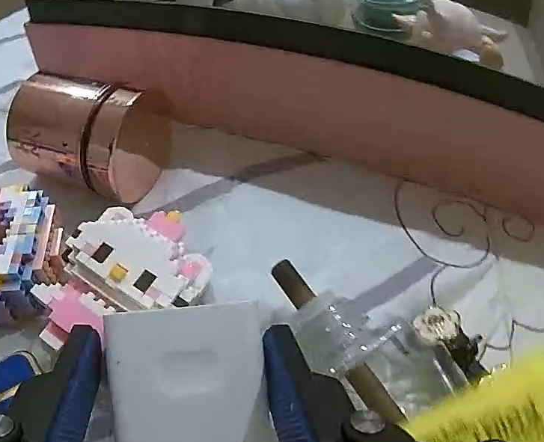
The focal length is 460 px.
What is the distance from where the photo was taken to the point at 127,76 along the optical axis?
189 mm

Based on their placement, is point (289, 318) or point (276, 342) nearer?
point (276, 342)

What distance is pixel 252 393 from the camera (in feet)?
0.33

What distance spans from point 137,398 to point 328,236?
0.09 metres

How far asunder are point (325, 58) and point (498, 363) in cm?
11.9

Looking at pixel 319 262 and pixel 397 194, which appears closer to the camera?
pixel 319 262

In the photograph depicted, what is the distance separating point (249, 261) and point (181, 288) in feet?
0.11

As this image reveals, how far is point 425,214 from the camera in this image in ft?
0.57

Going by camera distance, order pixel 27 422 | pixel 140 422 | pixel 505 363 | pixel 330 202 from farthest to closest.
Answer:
pixel 330 202
pixel 505 363
pixel 140 422
pixel 27 422

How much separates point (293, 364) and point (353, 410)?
0.02 meters

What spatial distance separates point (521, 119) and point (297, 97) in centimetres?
8.6

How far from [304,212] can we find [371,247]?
29 mm

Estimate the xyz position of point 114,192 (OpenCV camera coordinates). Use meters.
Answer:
(-0.055, -0.010, 0.155)

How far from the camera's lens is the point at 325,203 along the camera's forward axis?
0.575 feet

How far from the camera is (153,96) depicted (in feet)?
0.64

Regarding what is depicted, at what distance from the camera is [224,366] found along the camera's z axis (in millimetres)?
102

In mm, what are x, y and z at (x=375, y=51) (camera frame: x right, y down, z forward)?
(38, -58, 150)

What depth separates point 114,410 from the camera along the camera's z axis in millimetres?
95

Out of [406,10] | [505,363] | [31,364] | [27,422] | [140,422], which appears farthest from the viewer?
[406,10]

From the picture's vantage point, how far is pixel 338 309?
0.431 feet

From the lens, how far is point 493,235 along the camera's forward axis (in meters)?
0.17

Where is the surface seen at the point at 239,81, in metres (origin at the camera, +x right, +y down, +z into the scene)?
(-0.011, -0.055, 0.175)
